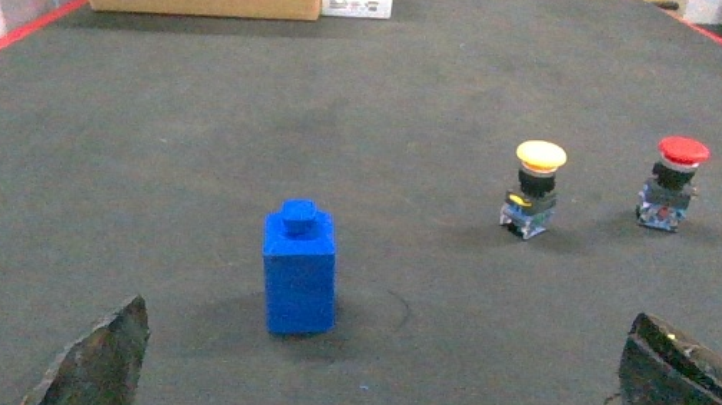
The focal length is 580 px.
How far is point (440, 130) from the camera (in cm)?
71.3
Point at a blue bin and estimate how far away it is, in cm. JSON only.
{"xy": [298, 255], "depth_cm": 36.9}
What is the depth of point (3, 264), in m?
0.468
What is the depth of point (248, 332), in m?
0.405
